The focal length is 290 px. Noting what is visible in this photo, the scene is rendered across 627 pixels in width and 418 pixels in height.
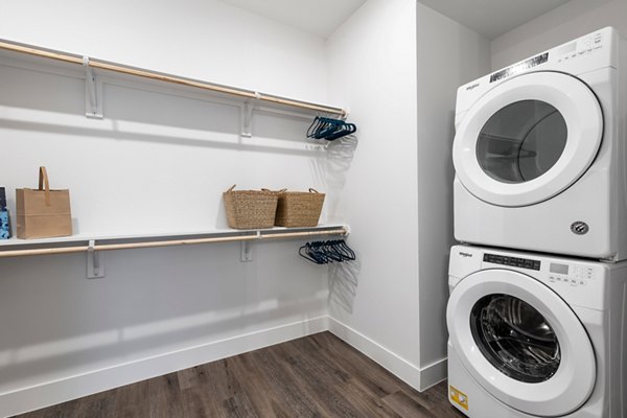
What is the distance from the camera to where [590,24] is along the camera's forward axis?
1449 mm

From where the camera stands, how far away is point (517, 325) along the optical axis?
1.23 meters

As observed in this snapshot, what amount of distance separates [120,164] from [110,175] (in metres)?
0.07

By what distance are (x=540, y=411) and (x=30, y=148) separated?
2372 millimetres

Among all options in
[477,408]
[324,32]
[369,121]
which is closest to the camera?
[477,408]

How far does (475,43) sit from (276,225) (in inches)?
65.5

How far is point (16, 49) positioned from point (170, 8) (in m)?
0.83

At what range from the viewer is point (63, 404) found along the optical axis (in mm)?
1416

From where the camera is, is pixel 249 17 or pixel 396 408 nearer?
pixel 396 408

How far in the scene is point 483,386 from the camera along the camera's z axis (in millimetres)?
1187

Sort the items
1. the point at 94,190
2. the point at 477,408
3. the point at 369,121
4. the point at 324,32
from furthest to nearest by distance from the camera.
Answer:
the point at 324,32, the point at 369,121, the point at 94,190, the point at 477,408

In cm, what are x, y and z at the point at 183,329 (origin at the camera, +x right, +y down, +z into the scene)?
(-77, 71, 173)

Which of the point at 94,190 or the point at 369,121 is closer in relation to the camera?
the point at 94,190

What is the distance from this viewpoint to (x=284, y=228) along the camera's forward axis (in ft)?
5.80

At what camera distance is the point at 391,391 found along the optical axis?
1506mm

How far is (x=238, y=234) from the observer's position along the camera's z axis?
5.62ft

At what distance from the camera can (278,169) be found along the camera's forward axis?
202 cm

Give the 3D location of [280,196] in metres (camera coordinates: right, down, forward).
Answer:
(-0.21, -0.08, 1.83)

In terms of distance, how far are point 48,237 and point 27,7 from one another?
1.10m

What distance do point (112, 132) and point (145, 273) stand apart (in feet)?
2.55

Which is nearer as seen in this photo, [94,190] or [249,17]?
[94,190]

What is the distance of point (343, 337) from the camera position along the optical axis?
6.75 feet

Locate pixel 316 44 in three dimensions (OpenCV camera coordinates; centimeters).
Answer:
(2, -124, 219)
